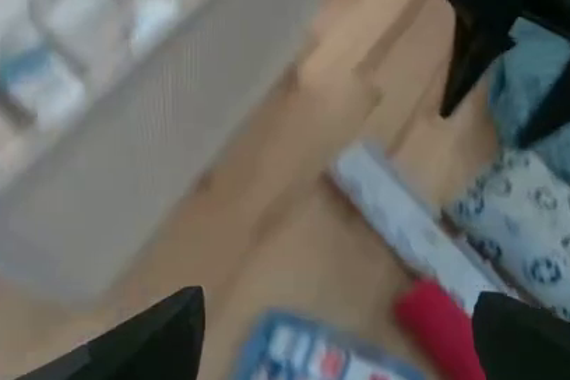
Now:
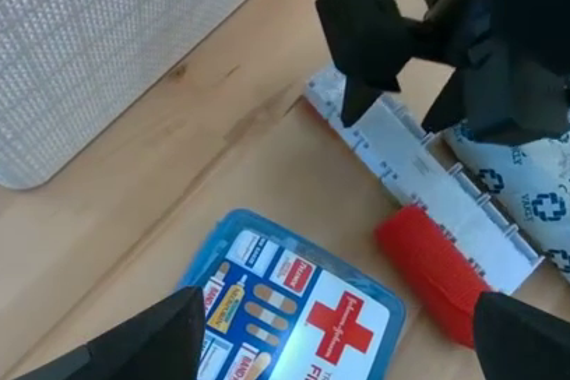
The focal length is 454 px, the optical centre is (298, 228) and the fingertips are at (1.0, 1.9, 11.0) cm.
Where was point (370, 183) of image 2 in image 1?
[385, 259]
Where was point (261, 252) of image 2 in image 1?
[297, 345]
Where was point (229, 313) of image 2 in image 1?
out of view
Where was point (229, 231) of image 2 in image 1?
[265, 329]
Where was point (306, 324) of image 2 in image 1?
out of view
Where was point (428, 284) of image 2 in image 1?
[445, 353]
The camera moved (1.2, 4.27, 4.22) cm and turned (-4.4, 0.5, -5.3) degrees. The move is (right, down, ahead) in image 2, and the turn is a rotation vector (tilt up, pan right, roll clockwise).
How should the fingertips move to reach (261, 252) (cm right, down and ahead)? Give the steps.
Match in image 1: (297, 345)
Lens distortion: small
Without the rotation = (297, 345) rotated by (4.4, -0.5, 5.3) degrees = (284, 308)
Shift in y = 308 - 252 = 56 px
Pixels from centre = 308 - 228 = 80 px
Depth = (focal length × move down - pixels from centre × move ahead) / shift = (454 × 4.27 - 80 × 4.22) / 56 = (1938.58 - 337.6) / 56 = 1600.98 / 56 = 28.6 cm
Right of the camera = (x - centre x) × depth / focal length = (261 - 298) × 28.6 / 454 = -2.3 cm
Down from the camera = (y - centre y) × depth / focal length = (252 - 228) × 28.6 / 454 = 1.5 cm
Offset = (right, down, depth) - fingertips = (-2.3, 1.5, 28.6) - (1.0, 1.9, 11.0) = (-3.3, -0.4, 17.6) cm
If I closed now, would that point be between the fingertips? no
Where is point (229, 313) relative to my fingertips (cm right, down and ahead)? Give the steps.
Match in image 1: out of view, so can't triangulate
Depth ≈ 26.4 cm
Right of the camera = (x - centre x) × depth / focal length = (229 - 298) × 26.4 / 454 = -4.0 cm
Down from the camera = (y - centre y) × depth / focal length = (313 - 228) × 26.4 / 454 = 4.9 cm
Offset = (right, down, depth) - fingertips = (-4.0, 4.9, 26.4) - (1.0, 1.9, 11.0) = (-5.0, 3.0, 15.4) cm
If I closed now, would that point be between the fingertips? no
